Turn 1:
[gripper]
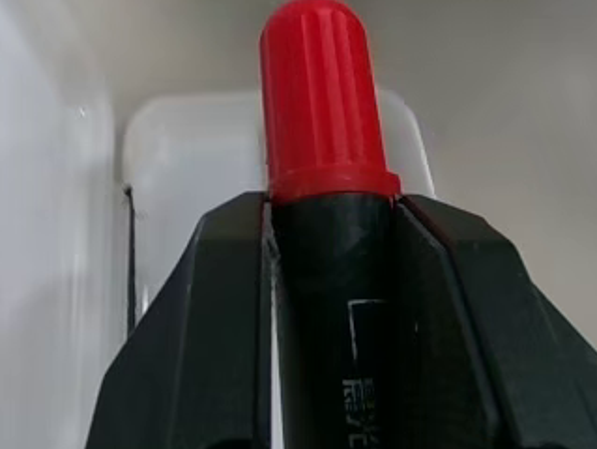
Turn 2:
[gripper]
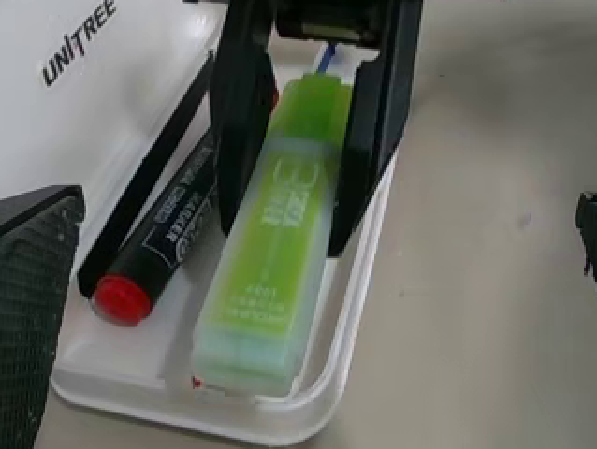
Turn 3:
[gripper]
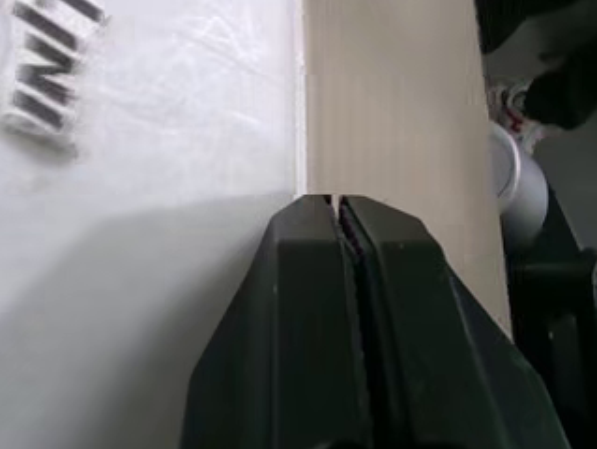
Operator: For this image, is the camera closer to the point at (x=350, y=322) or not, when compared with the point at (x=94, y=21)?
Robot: yes
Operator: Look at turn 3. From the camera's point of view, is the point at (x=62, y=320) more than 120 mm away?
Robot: no
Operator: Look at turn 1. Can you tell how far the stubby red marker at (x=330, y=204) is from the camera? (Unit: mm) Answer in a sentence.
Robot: It's about 95 mm away.
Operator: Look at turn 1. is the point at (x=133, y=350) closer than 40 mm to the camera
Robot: no
